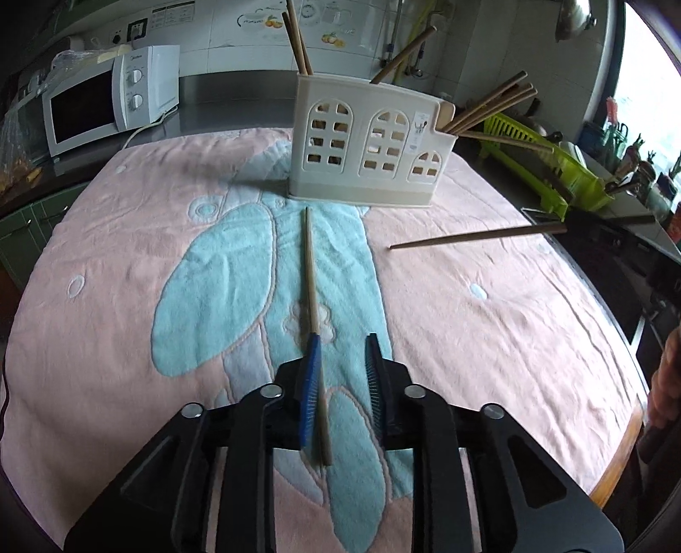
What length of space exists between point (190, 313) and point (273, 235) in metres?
0.109

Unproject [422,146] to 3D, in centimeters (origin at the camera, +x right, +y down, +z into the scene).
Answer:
(9.0, -14.5, 26.3)

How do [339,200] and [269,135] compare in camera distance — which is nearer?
[339,200]

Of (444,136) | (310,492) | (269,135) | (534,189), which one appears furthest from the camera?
(534,189)

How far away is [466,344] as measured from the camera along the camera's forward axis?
0.195 meters

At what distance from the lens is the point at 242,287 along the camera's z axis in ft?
0.640

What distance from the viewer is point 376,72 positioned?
2.797 feet

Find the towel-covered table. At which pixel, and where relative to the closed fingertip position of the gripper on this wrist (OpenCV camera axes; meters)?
(490,340), offset (0.130, 0.023, 0.070)

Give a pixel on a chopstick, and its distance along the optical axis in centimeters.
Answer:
(313, 298), 20.1 centimeters

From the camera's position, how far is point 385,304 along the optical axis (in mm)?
210

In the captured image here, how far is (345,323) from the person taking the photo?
192mm

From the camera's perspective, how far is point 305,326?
186 mm

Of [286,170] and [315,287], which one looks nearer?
[315,287]

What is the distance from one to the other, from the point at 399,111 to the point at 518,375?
0.274 meters

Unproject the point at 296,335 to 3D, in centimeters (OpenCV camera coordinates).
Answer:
(-3.3, 4.2, 17.9)

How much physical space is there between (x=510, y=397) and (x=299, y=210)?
10.70 inches

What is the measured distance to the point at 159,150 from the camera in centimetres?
35.1

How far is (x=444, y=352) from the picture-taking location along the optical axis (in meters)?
0.187

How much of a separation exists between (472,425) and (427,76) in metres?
1.295
